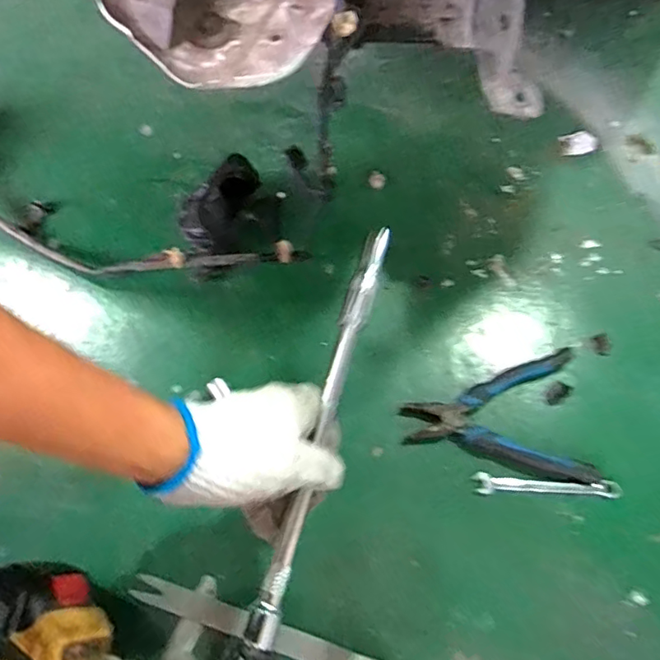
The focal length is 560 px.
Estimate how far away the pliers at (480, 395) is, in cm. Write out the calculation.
Edge pixels: (399, 409), (603, 478)
True span across the line of sight: about 21.5 cm
Apparent span = sqrt((603 - 399)^2 + (478 - 409)^2) = 215 px
Depth = focal length * true span / apparent span = 560 * 21.5 / 215 = 56.0 cm
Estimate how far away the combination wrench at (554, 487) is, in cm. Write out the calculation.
Edge pixels: (476, 483), (620, 487)
True span across the line of sight: about 13.9 cm
Apparent span = sqrt((620 - 476)^2 + (487 - 483)^2) = 144 px
Depth = focal length * true span / apparent span = 560 * 13.9 / 144 = 54.1 cm
